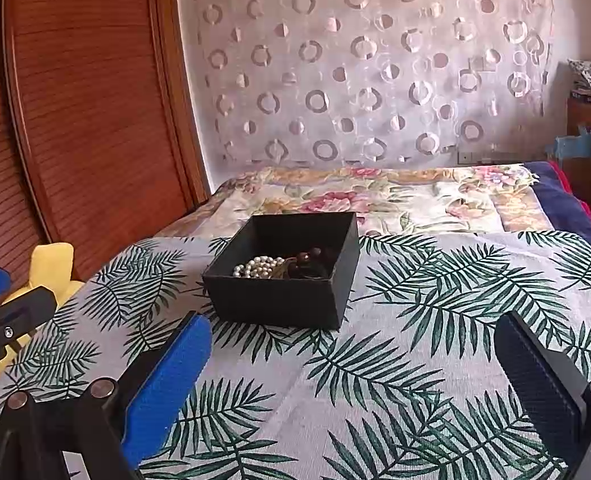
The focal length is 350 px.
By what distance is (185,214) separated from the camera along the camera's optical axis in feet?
4.839

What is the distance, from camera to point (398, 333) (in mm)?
285

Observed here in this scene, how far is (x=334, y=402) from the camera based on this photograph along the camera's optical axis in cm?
23.8

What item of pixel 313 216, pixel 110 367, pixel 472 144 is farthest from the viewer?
pixel 472 144

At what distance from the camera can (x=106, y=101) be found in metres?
1.007

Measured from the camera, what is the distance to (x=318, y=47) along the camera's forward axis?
1882 mm

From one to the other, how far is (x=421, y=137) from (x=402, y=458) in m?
2.071

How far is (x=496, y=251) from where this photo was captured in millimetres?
349

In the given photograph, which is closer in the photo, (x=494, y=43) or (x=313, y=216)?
(x=313, y=216)

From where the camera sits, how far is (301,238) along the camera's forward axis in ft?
1.328

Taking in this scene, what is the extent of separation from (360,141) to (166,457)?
2.107m

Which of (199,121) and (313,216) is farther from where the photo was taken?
(199,121)

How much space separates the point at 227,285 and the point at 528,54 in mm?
2127

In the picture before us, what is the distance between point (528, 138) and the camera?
1719 mm

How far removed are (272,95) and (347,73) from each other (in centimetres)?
50.6

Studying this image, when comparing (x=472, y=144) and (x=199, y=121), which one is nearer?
(x=472, y=144)

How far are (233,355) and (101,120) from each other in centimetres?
104.8

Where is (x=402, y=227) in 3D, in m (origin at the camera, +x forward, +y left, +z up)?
(1.018, -0.320, 0.037)

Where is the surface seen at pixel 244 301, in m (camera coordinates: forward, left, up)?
(0.320, 0.048, -0.057)

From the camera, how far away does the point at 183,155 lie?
1.453m

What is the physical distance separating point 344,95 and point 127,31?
135.4 cm

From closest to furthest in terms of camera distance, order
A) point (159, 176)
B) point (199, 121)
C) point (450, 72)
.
point (159, 176) < point (450, 72) < point (199, 121)

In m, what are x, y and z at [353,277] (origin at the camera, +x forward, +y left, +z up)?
(0.360, -0.060, -0.039)
